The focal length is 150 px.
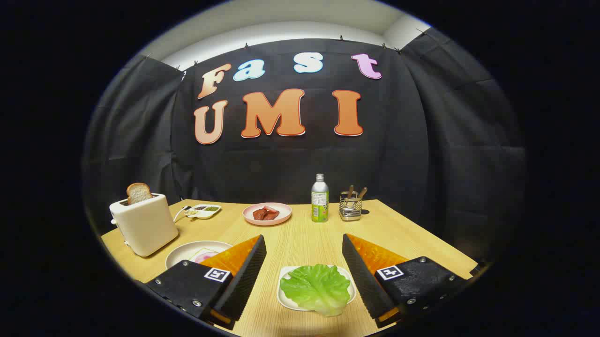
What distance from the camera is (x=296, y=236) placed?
45.6cm

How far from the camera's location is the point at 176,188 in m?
0.914

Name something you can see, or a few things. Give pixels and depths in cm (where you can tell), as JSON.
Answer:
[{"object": "green-labelled bottle", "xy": [319, 198], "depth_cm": 53.9}, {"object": "small white tray", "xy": [286, 299]}, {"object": "pink plate", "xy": [285, 215]}, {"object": "wooden table", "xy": [300, 234], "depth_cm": 47.1}, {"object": "round white plate", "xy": [187, 252], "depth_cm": 25.8}, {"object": "cream toaster", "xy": [144, 224]}]

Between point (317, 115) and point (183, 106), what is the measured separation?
1098 millimetres

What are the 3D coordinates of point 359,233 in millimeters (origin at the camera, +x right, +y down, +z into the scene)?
(184, 221, 449)

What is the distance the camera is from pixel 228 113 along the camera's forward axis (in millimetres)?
826

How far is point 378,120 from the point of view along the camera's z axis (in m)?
0.760

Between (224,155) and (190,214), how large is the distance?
49.9 cm

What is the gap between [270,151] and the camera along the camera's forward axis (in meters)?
0.854

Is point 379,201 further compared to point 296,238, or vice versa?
point 379,201

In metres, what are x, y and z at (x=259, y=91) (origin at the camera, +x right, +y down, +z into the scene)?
(-0.269, -0.585, 0.784)

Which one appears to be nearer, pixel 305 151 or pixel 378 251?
pixel 378 251

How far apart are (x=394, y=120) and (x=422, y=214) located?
653 mm

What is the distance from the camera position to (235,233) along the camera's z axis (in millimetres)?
454

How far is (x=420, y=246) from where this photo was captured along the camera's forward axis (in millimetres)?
289

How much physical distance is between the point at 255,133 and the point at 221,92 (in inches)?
18.74

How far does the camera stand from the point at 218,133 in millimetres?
861
